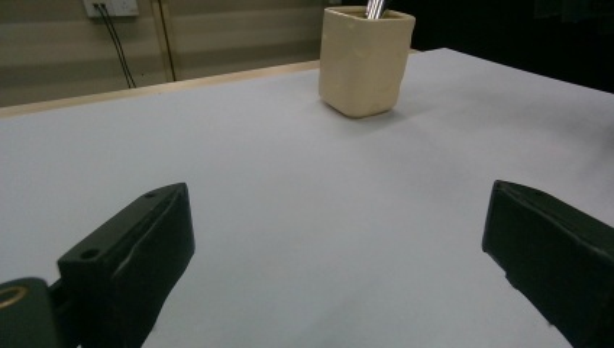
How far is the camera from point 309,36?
180.6 centimetres

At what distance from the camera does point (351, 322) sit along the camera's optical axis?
0.169m

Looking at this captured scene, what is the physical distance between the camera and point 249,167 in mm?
283

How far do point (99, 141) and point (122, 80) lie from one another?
1.212 m

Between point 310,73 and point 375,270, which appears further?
point 310,73

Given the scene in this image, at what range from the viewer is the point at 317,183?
268mm

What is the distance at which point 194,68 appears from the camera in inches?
58.77

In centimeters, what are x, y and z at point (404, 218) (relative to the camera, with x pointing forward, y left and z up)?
(23.9, -7.4, -3.3)

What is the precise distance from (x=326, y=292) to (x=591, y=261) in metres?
0.140

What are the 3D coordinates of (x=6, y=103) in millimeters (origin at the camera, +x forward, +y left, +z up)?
(1121, 1081, 253)

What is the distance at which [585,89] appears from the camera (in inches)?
19.95

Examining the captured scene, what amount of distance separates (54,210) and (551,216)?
0.285m

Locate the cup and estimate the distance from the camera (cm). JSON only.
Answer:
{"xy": [365, 60], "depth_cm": 32.6}

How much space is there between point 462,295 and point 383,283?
0.047 meters

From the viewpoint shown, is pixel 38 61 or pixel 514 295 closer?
pixel 514 295

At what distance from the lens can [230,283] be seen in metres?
0.185

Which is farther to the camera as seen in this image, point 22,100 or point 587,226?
point 22,100

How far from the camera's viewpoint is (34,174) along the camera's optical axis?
0.258 metres
